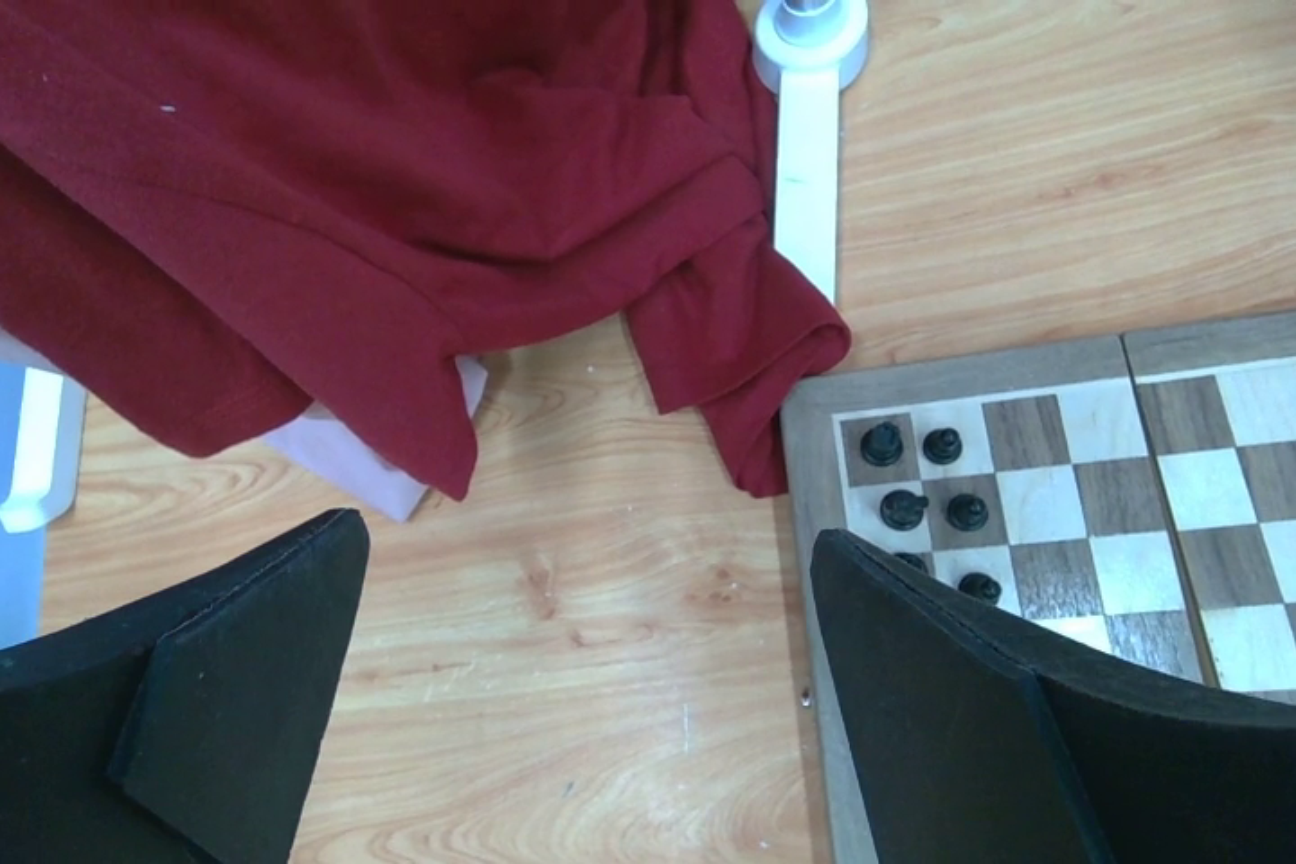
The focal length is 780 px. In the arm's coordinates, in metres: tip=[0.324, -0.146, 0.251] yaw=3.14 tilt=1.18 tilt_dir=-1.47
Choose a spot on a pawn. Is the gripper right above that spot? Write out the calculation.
Pawn: pixel (965, 508)
Going straight down, the gripper lands at: (716, 620)
Offset right in the picture ~ 0.109 m
Offset up in the picture ~ 0.043 m
Picture right, in the arm's axes = (cos(yaw), sin(yaw)) = (cos(3.14), sin(3.14)) = (-1.000, 0.002)
Picture up, in the arm's axes = (-sin(yaw), cos(yaw)) = (-0.002, -1.000)
Move = offset right * picture right + offset up * picture up = 0.109 * (-1.000, 0.002) + 0.043 * (-0.002, -1.000) = (-0.109, -0.043) m
Goal = tip + move = (0.324, -0.146) + (-0.109, -0.043) = (0.215, -0.189) m
Distance to move = sqrt((-0.109)**2 + (-0.043)**2) = 0.117 m
Lined up (within 0.02 m)? 0.117 >= 0.02, so no
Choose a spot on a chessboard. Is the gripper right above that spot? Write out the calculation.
Chessboard: pixel (1140, 445)
Going straight down, the gripper lands at: (716, 620)
Offset right in the picture ~ 0.178 m
Offset up in the picture ~ 0.067 m
Picture right, in the arm's axes = (cos(yaw), sin(yaw)) = (cos(3.14), sin(3.14)) = (-1.000, 0.002)
Picture up, in the arm's axes = (-sin(yaw), cos(yaw)) = (-0.002, -1.000)
Move = offset right * picture right + offset up * picture up = 0.178 * (-1.000, 0.002) + 0.067 * (-0.002, -1.000) = (-0.178, -0.067) m
Goal = tip + move = (0.324, -0.146) + (-0.178, -0.067) = (0.146, -0.213) m
Distance to move = sqrt((-0.178)**2 + (-0.067)**2) = 0.190 m
Lined up (within 0.02 m)? 0.190 >= 0.02, so no
